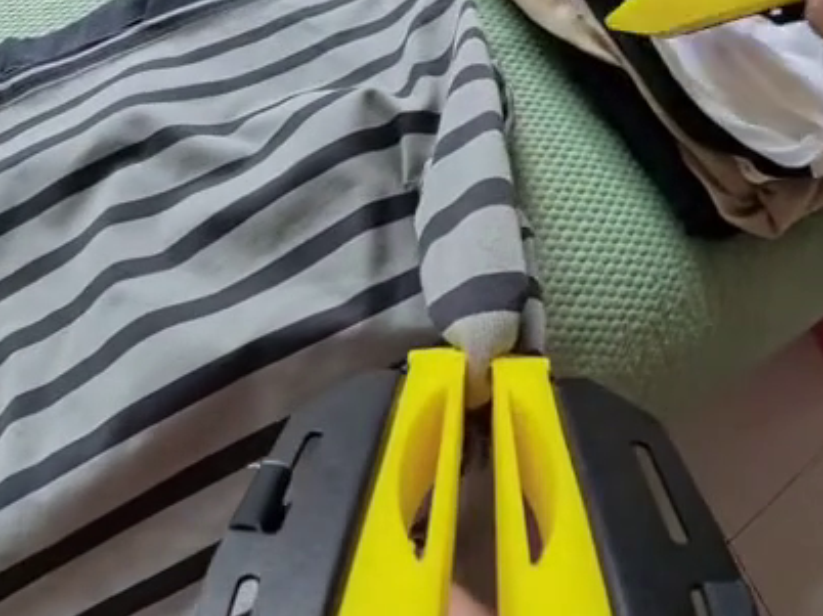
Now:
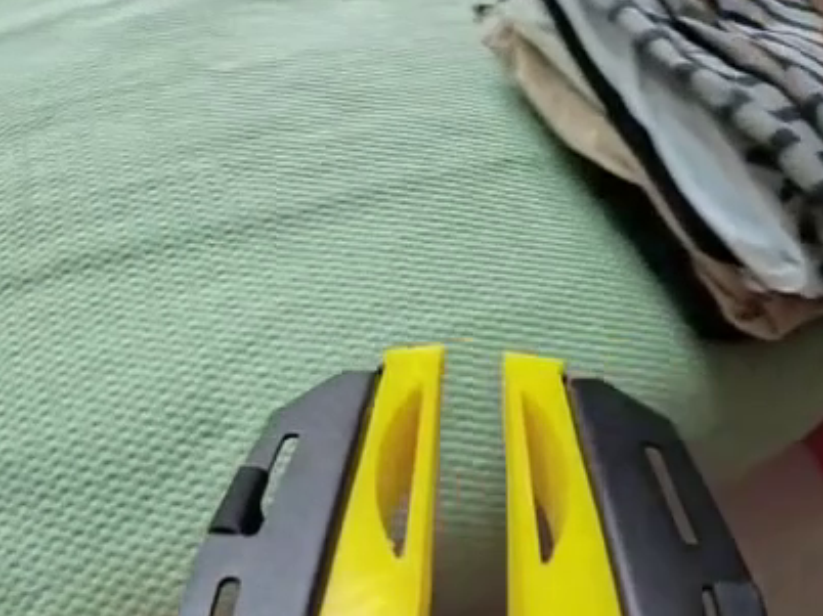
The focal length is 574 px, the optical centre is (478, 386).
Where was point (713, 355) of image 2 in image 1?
[706, 254]
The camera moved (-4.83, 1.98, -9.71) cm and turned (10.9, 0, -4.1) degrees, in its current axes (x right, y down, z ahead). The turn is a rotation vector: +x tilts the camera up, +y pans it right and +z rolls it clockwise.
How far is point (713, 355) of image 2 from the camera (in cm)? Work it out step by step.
Same point in image 1: (706, 254)
Lens distortion: too large to triangulate
Depth ≈ 45.7 cm
